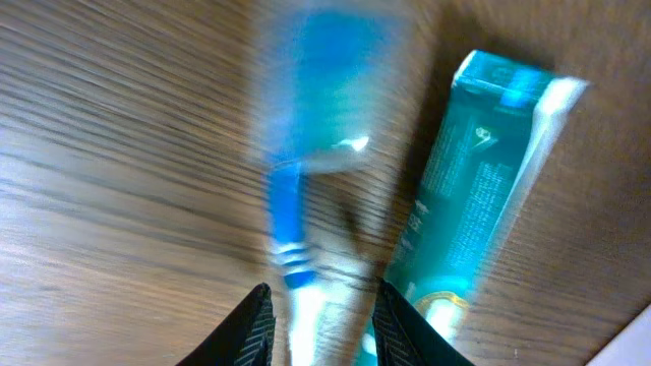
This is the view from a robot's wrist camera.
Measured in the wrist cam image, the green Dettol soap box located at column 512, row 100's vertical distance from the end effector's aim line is 56 mm up.
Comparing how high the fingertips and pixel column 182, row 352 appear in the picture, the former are higher.
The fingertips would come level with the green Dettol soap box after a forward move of 6 mm.
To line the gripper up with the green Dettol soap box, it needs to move 44 mm to the right.
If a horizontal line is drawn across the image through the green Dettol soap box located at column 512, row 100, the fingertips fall below it.
